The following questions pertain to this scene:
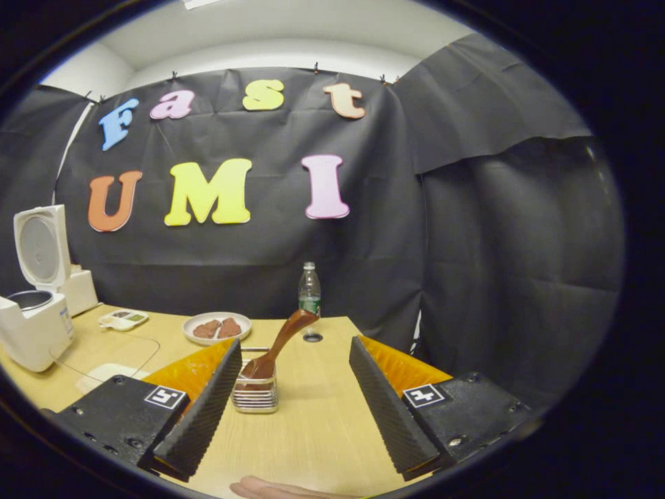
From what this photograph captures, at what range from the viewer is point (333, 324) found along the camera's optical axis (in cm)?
65.3

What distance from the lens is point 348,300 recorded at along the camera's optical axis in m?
0.853

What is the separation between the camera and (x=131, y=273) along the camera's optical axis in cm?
59.2

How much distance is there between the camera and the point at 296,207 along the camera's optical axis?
31.28 inches

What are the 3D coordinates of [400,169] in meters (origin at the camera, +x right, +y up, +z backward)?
(0.312, 0.396, -0.889)

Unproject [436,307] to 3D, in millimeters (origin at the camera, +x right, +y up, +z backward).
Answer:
(440, -263, -816)

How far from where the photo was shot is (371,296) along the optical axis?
873 millimetres

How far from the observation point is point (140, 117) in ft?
1.775

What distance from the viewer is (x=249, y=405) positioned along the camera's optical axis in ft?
0.760

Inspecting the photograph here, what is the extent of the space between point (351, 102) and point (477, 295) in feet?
3.660

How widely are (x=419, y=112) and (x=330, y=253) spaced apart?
0.900 m

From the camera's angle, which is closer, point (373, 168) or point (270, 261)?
point (270, 261)

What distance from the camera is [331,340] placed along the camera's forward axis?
0.539m

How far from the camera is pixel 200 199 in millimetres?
711

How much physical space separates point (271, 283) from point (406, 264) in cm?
54.7

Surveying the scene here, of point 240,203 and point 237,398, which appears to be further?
point 240,203

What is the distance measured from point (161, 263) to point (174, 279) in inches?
3.72

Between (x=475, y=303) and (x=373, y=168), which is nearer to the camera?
(x=475, y=303)

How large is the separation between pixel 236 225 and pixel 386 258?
1.954 ft

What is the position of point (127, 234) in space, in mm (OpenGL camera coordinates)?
(-798, 75, -583)

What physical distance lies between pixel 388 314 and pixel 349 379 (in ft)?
1.897
